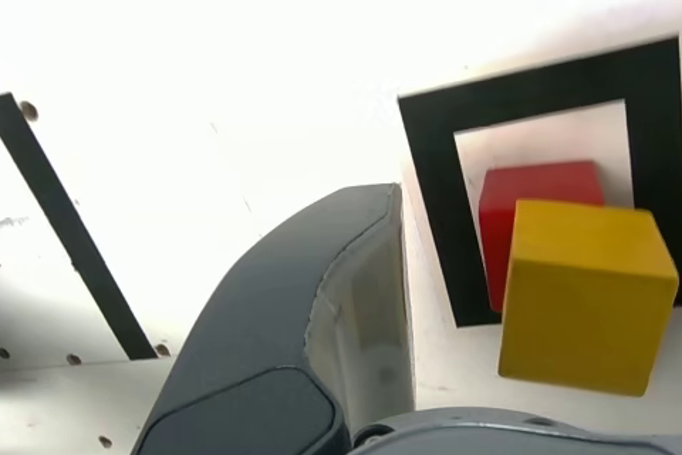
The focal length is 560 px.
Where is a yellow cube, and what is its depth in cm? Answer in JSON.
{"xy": [593, 275], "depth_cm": 14.1}
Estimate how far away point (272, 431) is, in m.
0.066
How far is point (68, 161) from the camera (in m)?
0.256
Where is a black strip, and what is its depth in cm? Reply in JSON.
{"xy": [3, 111], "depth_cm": 25.1}
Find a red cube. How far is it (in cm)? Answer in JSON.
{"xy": [567, 182], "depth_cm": 19.0}
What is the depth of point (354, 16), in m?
0.199
